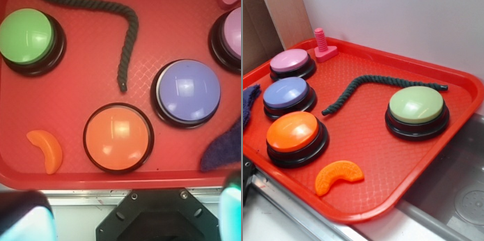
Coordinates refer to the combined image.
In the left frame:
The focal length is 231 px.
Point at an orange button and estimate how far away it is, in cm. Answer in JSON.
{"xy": [118, 136], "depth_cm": 25.2}
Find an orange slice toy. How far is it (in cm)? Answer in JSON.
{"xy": [46, 149], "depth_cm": 27.3}
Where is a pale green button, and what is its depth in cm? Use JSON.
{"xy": [26, 35], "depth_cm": 27.0}
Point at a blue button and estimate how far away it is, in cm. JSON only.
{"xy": [187, 91], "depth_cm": 25.6}
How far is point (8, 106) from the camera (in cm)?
29.2
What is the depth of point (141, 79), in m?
0.298
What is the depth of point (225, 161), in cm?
27.9
